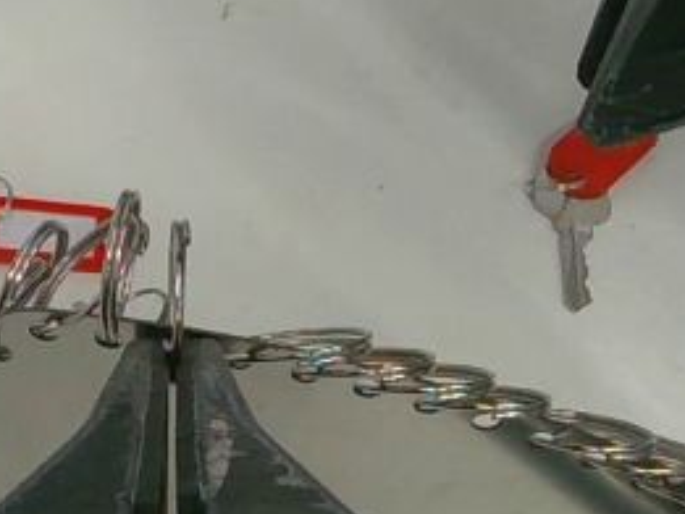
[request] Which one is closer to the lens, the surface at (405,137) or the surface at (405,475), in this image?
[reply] the surface at (405,475)
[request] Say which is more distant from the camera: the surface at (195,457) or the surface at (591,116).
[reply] the surface at (591,116)
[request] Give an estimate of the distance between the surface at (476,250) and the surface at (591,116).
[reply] approximately 54 mm
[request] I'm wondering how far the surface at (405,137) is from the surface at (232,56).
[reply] approximately 64 mm
